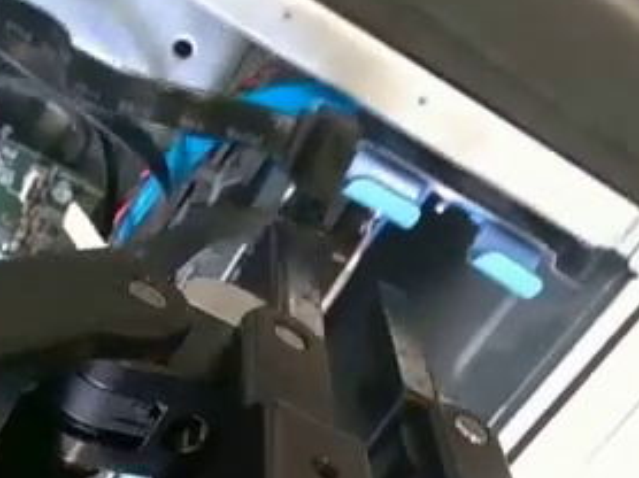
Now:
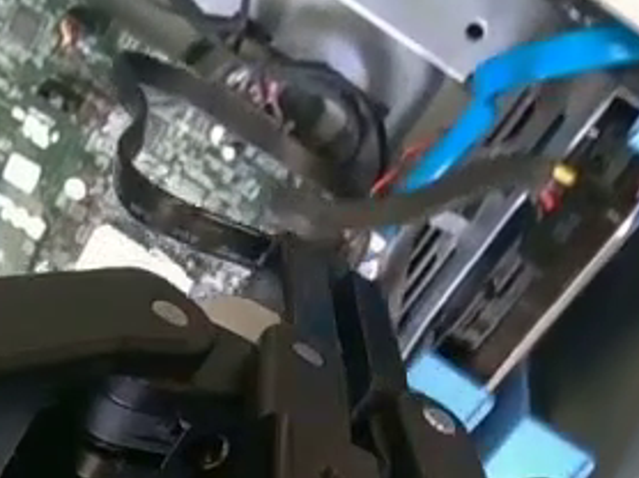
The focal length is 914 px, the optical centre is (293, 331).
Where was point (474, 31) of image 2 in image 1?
[183, 47]
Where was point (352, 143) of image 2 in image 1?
[79, 143]
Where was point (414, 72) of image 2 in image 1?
hidden
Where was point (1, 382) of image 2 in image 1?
on the gripper
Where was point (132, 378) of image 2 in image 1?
on the gripper
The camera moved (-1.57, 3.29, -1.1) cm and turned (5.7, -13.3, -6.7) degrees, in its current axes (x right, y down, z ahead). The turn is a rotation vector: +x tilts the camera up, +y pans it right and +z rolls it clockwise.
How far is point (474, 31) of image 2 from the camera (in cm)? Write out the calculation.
Match in image 1: (183, 47)
Lens distortion: small
Corrected for the turn = (183, 47) rotated by (-5.7, 13.3, 6.7) degrees = (424, 145)
Shift in y = 145 - 31 = 114 px
Pixels from centre = 145 - 331 = -186 px
Depth = (focal length * move down - pixels from centre * move ahead) / shift = (914 * 3.29 - (-186) * (-1.1)) / 114 = (3007.06 - 204.6) / 114 = 2802.46 / 114 = 24.6 cm
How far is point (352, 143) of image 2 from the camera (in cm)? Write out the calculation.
Match in image 1: (79, 143)
Lens distortion: small
Corrected for the turn = (79, 143) rotated by (-5.7, 13.3, 6.7) degrees = (313, 229)
Shift in y = 229 - 143 = 86 px
Pixels from centre = 229 - 331 = -102 px
Depth = (focal length * move down - pixels from centre * move ahead) / shift = (914 * 3.29 - (-102) * (-1.1)) / 86 = (3007.06 - 112.2) / 86 = 2894.86 / 86 = 33.7 cm
